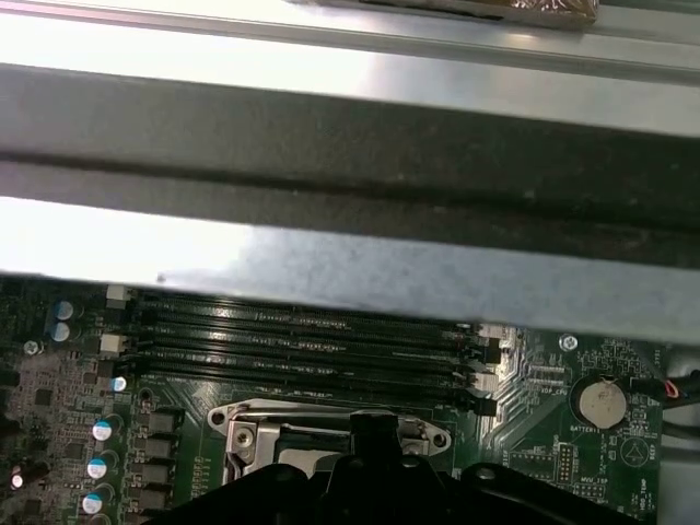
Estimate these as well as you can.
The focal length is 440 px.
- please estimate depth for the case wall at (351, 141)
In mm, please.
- 38 mm
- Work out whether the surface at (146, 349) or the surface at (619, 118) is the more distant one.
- the surface at (619, 118)
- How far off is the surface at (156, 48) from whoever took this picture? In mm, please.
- 217 mm
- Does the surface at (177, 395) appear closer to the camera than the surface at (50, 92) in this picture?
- no
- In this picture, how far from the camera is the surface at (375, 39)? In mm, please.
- 220 mm
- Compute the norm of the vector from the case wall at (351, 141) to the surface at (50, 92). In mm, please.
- 26 mm
